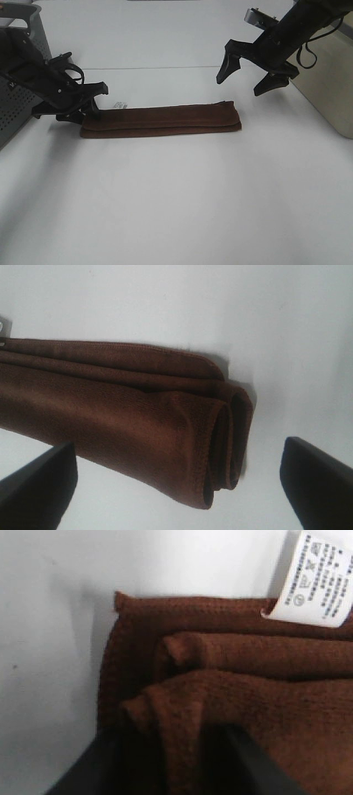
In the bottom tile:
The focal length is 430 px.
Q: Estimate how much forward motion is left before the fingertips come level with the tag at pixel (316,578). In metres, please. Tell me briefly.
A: 0.03 metres or so.
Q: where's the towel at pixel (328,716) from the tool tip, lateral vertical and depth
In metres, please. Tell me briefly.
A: About 0.05 metres right, 0.01 metres up and 0.01 metres forward.
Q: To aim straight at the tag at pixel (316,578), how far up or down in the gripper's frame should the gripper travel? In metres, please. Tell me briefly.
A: Roughly 0.04 metres up.
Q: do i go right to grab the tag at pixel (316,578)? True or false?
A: True
